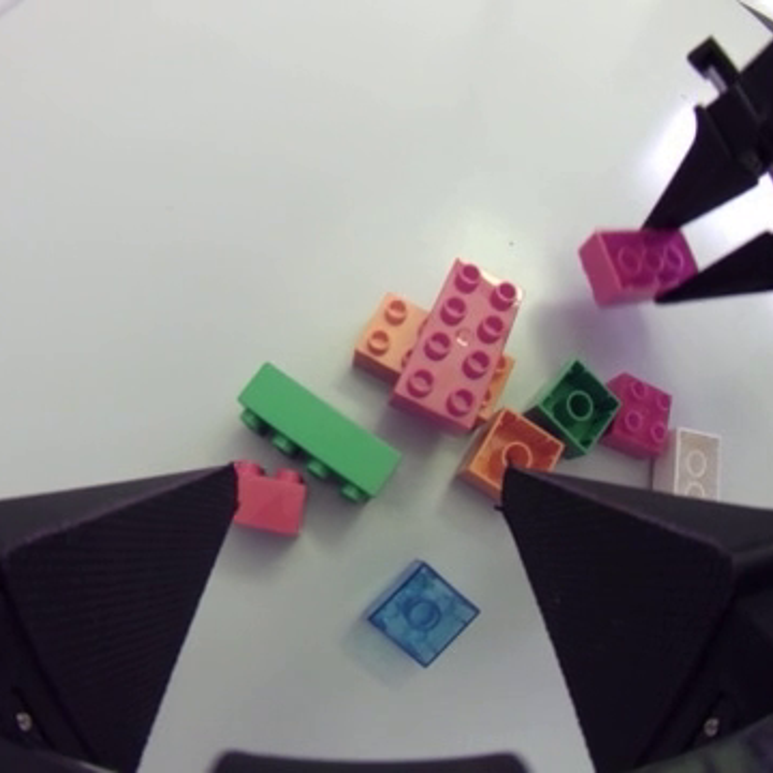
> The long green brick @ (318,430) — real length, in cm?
It measures roughly 6.3 cm.
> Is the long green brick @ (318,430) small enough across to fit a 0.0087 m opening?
no
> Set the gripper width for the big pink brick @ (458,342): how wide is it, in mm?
Something like 32 mm.
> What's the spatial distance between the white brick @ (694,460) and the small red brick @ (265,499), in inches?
Somewhere around 7.7 in.
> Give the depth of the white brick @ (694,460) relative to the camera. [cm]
Roughly 19.1 cm.
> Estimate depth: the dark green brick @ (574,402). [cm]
20.2 cm.
